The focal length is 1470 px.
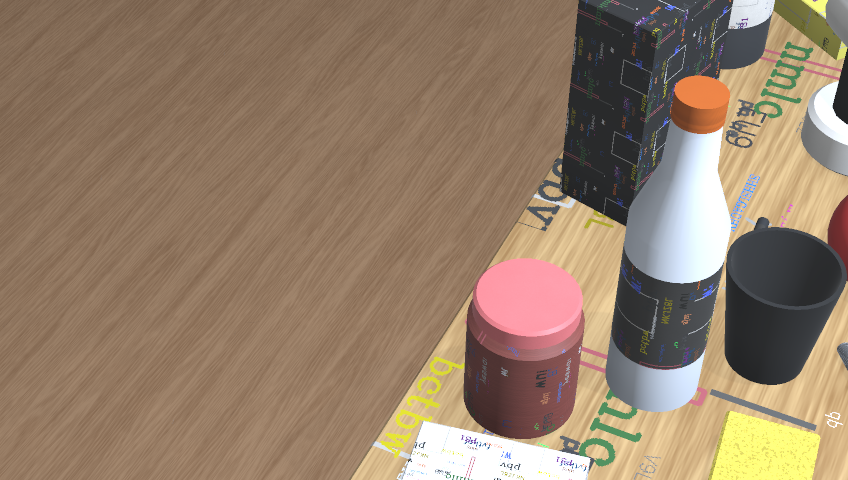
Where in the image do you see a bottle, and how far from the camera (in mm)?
(672, 258), 840 mm

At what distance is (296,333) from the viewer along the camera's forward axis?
206.9 centimetres

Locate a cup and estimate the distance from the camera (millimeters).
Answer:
(782, 278), 957 millimeters

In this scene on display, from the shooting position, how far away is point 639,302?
874 mm

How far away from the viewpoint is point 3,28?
2.601m

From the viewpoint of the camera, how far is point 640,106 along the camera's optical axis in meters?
0.984

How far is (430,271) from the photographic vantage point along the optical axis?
216.4 centimetres

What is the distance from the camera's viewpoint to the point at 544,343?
2.796ft

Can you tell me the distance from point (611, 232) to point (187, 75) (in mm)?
1575

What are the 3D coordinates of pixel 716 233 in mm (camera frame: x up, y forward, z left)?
(4, 838, -167)

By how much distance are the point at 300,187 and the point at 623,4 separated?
4.511 feet

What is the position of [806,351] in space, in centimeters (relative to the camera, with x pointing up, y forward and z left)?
(-7.1, 92.9, -24.2)

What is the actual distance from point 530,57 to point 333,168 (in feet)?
1.473

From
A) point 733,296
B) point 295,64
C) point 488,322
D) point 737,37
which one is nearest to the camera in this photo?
point 488,322

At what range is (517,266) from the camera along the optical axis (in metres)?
0.886

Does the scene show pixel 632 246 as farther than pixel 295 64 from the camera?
No

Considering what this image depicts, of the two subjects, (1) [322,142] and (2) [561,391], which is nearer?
(2) [561,391]

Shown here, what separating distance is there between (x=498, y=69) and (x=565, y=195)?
58.01 inches

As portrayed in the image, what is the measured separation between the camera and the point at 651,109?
3.243ft
